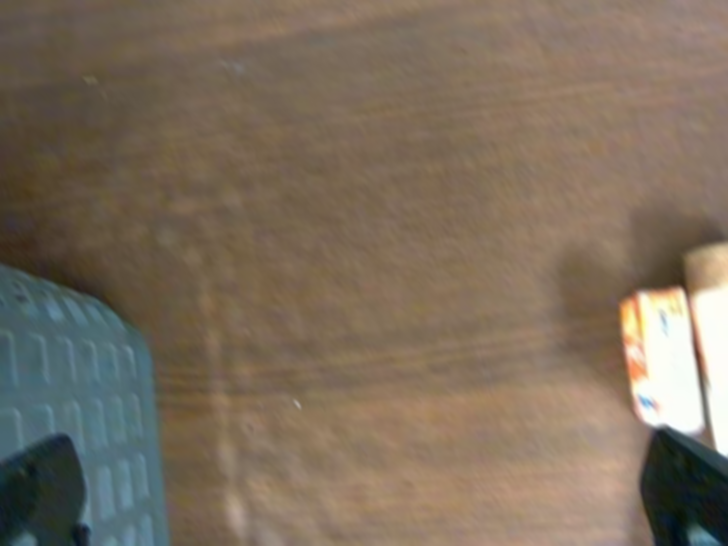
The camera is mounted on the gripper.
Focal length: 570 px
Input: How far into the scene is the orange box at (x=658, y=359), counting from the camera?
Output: approx. 30.9cm
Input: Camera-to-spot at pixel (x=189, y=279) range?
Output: approx. 41.7cm
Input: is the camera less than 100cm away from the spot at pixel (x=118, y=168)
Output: yes
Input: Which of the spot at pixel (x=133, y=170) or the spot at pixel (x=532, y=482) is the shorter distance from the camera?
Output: the spot at pixel (x=532, y=482)
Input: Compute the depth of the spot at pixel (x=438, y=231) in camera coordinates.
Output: approx. 39.1cm
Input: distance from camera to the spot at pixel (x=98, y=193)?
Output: approx. 44.1cm
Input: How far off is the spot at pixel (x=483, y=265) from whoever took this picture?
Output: approx. 38.3cm
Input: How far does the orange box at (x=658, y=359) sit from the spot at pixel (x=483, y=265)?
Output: approx. 12.1cm
